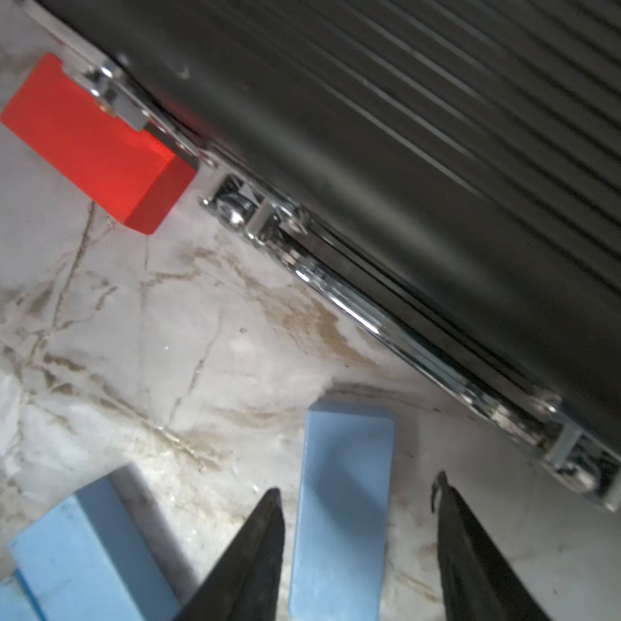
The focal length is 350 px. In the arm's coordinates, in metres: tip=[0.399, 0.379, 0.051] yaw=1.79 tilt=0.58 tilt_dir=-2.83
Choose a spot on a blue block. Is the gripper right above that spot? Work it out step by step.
Blue block: pixel (336, 583)
Spot straight below the gripper: (367, 486)
Offset right in the image ≈ -0.009 m
Offset up in the image ≈ -0.028 m
Image right, in the arm's axes = (cos(yaw), sin(yaw)) = (cos(1.79), sin(1.79)) = (-0.217, 0.976)
Image up, in the arm's axes = (-sin(yaw), cos(yaw)) = (-0.976, -0.217)
Move = offset right × image right + offset up × image up = -0.009 × (-0.217, 0.976) + (-0.028) × (-0.976, -0.217) = (0.029, -0.003) m
Goal = tip + move = (0.399, 0.379) + (0.029, -0.003) = (0.428, 0.376) m
Length of the move = √(0.029² + (-0.003)²) = 0.029 m
Lined up (within 0.02 m)? 0.029 ≥ 0.02, so no
